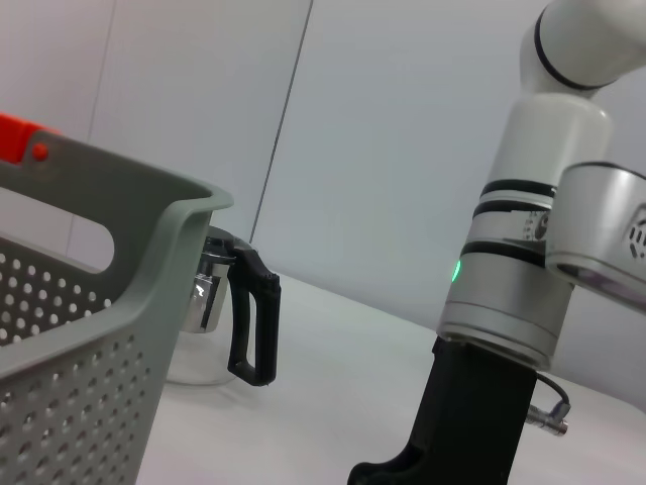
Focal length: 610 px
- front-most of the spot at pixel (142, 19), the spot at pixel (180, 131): The spot at pixel (142, 19)
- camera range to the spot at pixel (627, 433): 67 centimetres
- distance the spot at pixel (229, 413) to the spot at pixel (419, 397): 21 centimetres
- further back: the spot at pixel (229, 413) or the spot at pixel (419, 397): The spot at pixel (419, 397)
